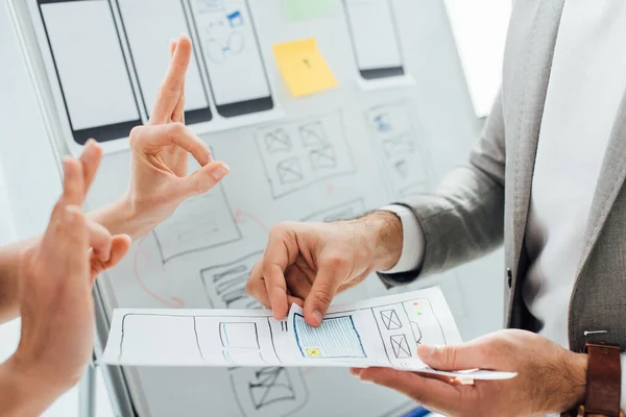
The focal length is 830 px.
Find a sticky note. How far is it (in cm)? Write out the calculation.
Position in the image: (304, 67)
Edges: (281, 44), (326, 89)
Size in the image = √((326 - 281)² + (89 - 44)²) = 64 px
Real size ≈ 7.0 cm
Depth = focal length · real size / size in the image = 830 · 7.0 / 64 = 90.8 cm
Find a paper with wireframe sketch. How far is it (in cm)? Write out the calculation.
Position in the image: (290, 337)
Edges: (109, 340), (512, 374)
Size in the image = √((512 - 109)² + (374 - 340)²) = 404 px
Real size ≈ 32.0 cm
Depth = focal length · real size / size in the image = 830 · 32.0 / 404 = 65.7 cm
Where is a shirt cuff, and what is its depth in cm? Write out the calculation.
Position in the image: (407, 240)
Edges: (403, 205), (409, 271)
Size in the image = √((409 - 403)² + (271 - 205)²) = 66 px
Real size ≈ 6.7 cm
Depth = focal length · real size / size in the image = 830 · 6.7 / 66 = 84.3 cm
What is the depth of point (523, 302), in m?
0.832
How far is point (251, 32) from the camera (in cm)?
89.3
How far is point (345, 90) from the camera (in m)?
0.954
